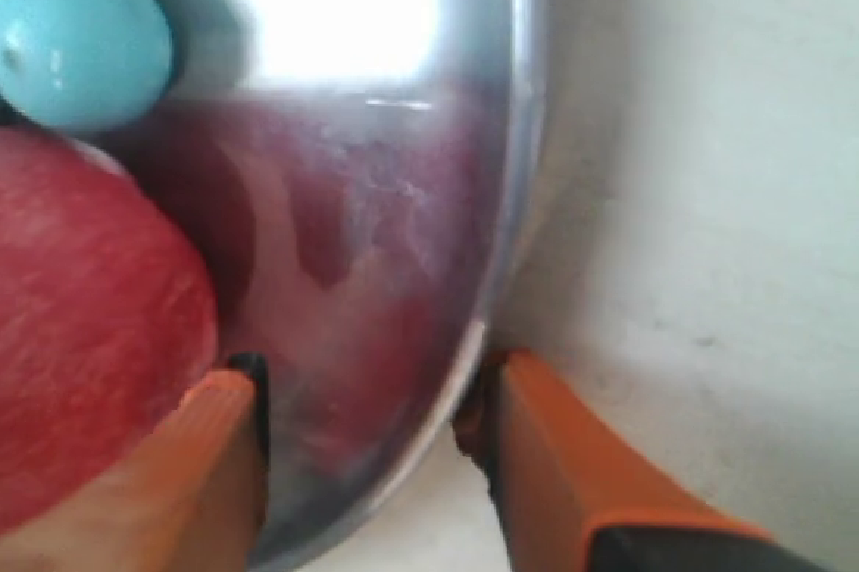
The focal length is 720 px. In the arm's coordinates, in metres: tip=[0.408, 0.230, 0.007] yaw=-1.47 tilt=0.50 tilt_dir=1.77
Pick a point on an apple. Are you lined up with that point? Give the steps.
Apple: pixel (37, 335)
Spot straight below the gripper: (416, 368)
Error right in the image ≈ -0.045 m
Error up in the image ≈ 0.016 m
Image right, in the arm's axes = (cos(yaw), sin(yaw)) = (cos(-1.47), sin(-1.47)) = (0.101, -0.995)
Image up, in the arm's axes = (-sin(yaw), cos(yaw)) = (0.995, 0.101)
Move = error right × image right + error up × image up = -0.045 × (0.101, -0.995) + 0.016 × (0.995, 0.101) = (0.011, 0.046) m
Goal = tip + move = (0.408, 0.230) + (0.011, 0.046) = (0.419, 0.276) m
Distance to move = √(0.011² + 0.046²) = 0.047 m
Lined up (within 0.02 m)? 0.047 ≥ 0.02, so no
